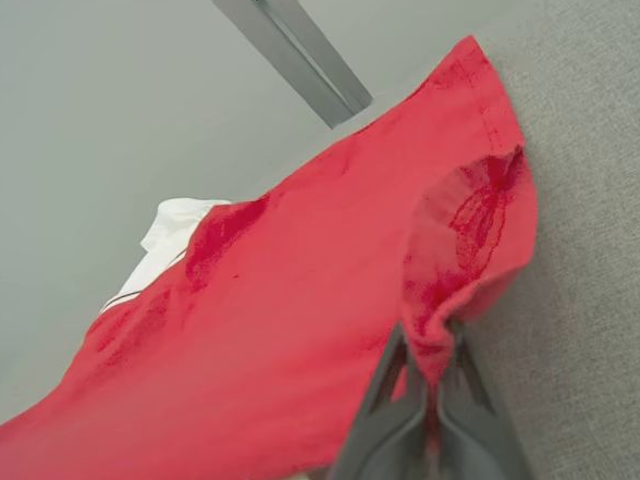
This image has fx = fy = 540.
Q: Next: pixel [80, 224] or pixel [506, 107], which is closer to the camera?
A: Pixel [506, 107].
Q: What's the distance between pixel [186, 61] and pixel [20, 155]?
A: 11.4 inches.
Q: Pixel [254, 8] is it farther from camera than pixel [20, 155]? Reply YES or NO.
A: NO.
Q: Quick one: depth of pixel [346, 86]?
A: 29.5 inches.
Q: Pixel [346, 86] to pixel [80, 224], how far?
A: 18.8 inches.
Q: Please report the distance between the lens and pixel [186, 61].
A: 28.9 inches.
